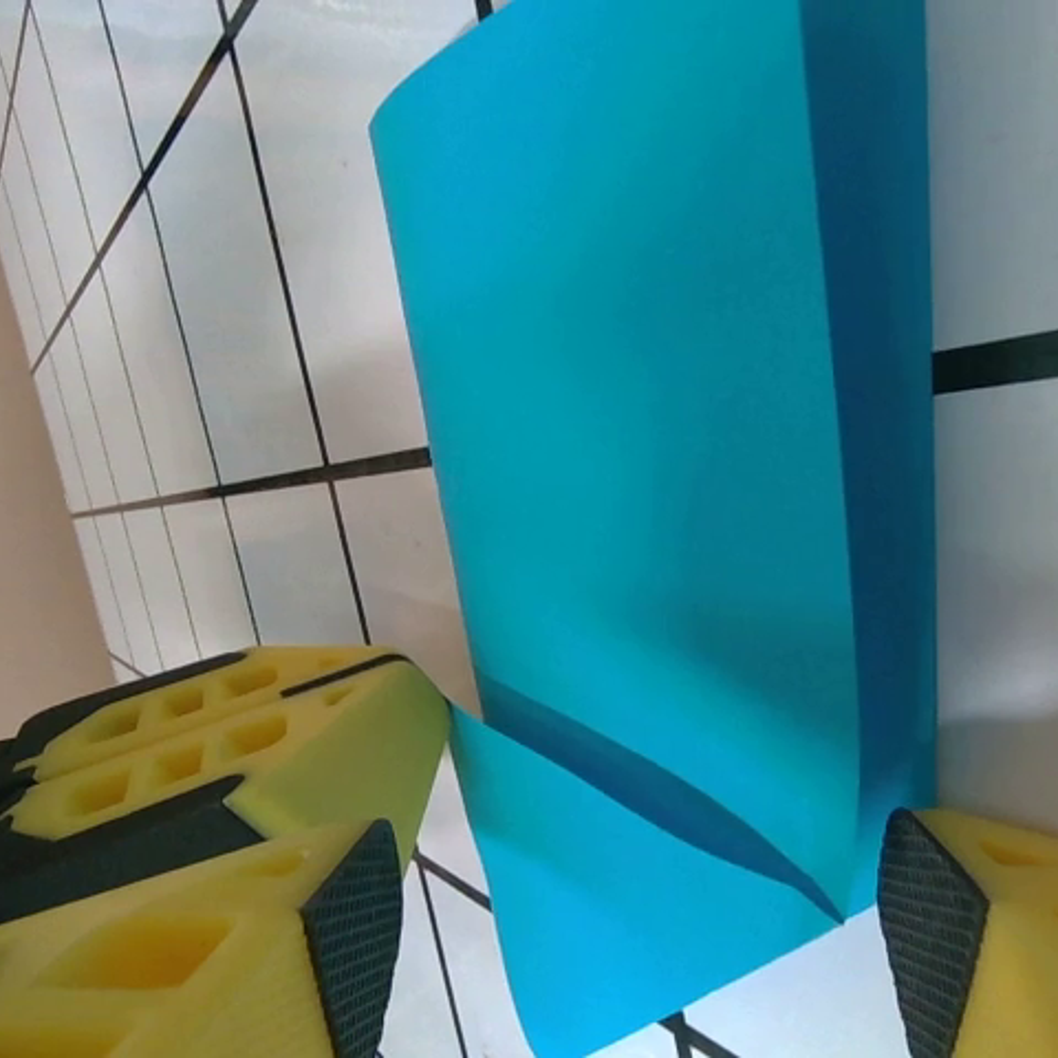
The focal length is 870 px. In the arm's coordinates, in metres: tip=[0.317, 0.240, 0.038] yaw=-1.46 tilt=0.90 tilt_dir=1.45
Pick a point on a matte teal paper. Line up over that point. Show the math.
Matte teal paper: at (657, 203)
Spot straight below the gripper: (748, 802)
Offset right in the picture ≈ -0.010 m
Offset up in the picture ≈ 0.066 m
Picture right, in the arm's axes = (cos(yaw), sin(yaw)) = (cos(-1.46), sin(-1.46)) = (0.111, -0.994)
Picture up, in the arm's axes = (-sin(yaw), cos(yaw)) = (0.994, 0.111)
Move = offset right × picture right + offset up × picture up = -0.010 × (0.111, -0.994) + 0.066 × (0.994, 0.111) = (0.064, 0.017) m
Goal = tip + move = (0.317, 0.240) + (0.064, 0.017) = (0.381, 0.257) m
Length of the move = √(0.064² + 0.017²) = 0.066 m
Lined up before moving (within 0.02 m)? 0.066 ≥ 0.02, so no
